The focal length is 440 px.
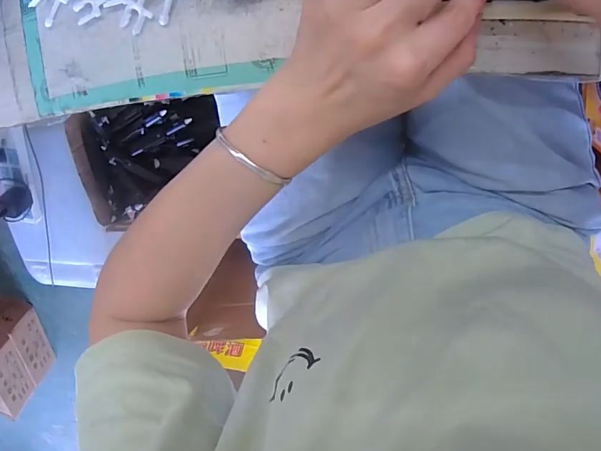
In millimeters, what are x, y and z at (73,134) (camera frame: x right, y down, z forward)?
(-381, -139, 644)

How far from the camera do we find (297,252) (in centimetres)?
40.8

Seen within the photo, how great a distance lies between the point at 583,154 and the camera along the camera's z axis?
12.69 inches

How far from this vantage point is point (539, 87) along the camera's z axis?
270 mm

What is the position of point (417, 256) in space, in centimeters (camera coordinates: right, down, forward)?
(7.4, 2.0, 27.0)

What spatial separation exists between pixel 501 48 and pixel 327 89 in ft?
0.383

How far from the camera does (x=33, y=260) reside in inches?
36.84

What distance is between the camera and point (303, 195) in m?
0.361

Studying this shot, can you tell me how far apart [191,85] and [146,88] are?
0.036 meters

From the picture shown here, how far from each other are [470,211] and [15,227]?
1.010 m

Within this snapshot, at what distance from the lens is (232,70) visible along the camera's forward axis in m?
0.268

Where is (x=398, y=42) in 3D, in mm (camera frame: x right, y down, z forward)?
(41, -80, 176)

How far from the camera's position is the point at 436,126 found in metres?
0.334

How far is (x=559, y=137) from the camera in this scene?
29.9cm

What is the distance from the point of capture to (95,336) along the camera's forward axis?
0.298 m

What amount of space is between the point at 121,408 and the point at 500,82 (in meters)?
0.323
